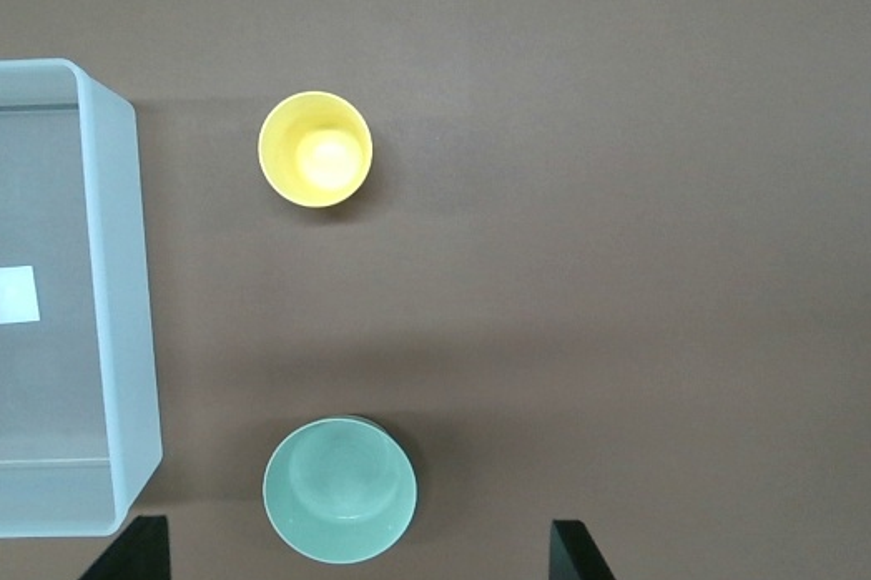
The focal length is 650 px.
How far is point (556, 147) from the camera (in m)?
0.510
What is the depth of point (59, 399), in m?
0.535
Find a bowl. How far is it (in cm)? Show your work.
Pixel: (341, 491)
Endpoints: (263, 491), (418, 491)
Apparent size = 418 - 263 = 155 px
Physical size ≈ 12.3 cm
Distance from the camera = focal length × physical size / apparent size = 650 × 12.3 / 155 = 51.6 cm
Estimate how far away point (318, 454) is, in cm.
54.5
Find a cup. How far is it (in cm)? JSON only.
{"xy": [313, 148], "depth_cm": 50.4}
